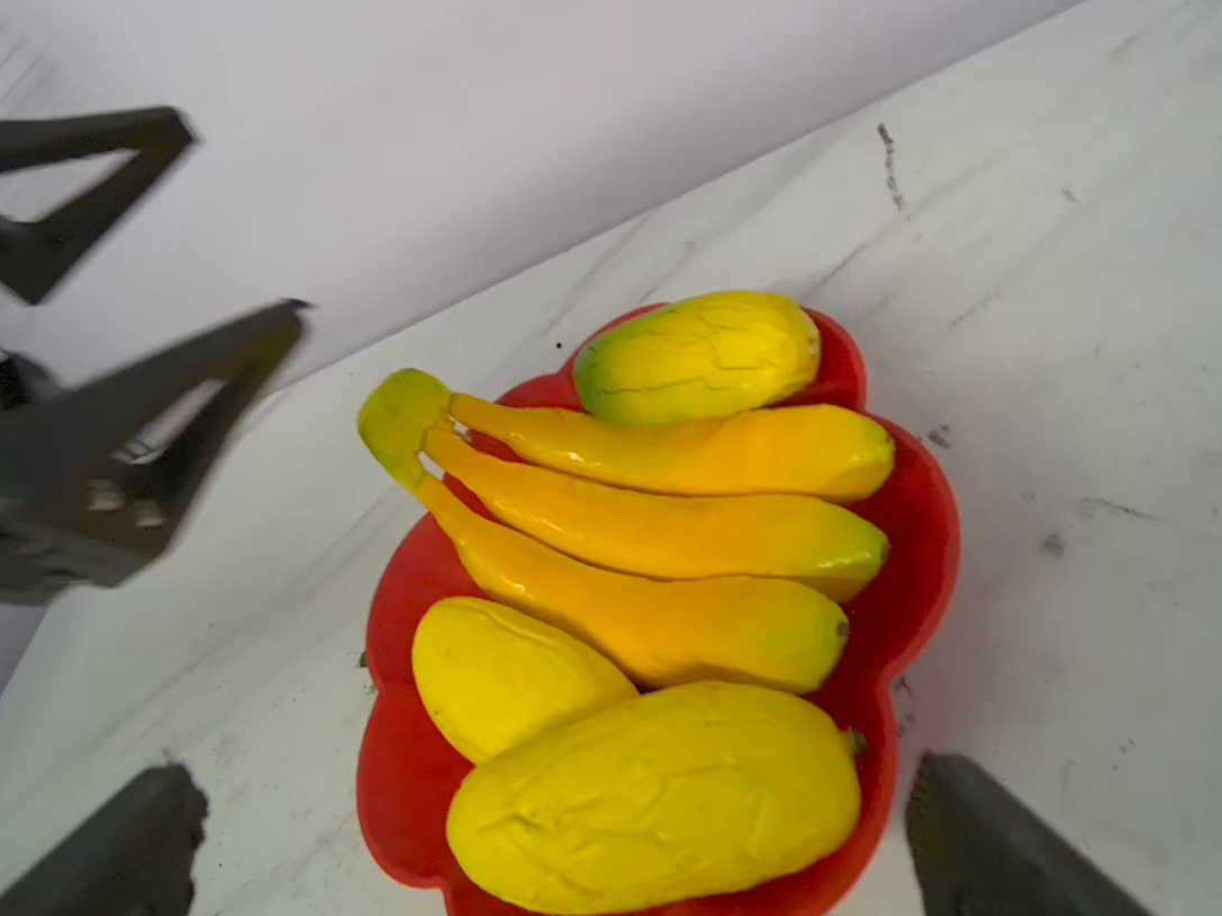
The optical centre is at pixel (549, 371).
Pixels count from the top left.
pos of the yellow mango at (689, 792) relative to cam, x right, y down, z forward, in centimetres (3.8, 10.5, 19.9)
